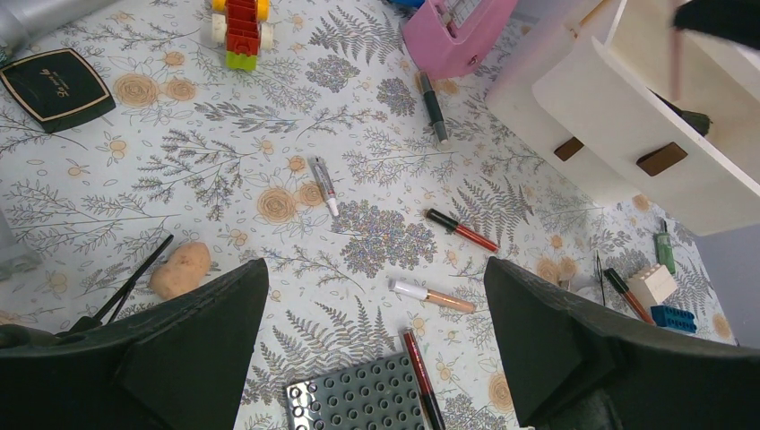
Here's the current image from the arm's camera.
Along the line the hand is pointing, how far ahead of the fingertips does the black compact lie? Use metres. Number only.
0.230

Is the gripper to the left of the black compact in the image?
No

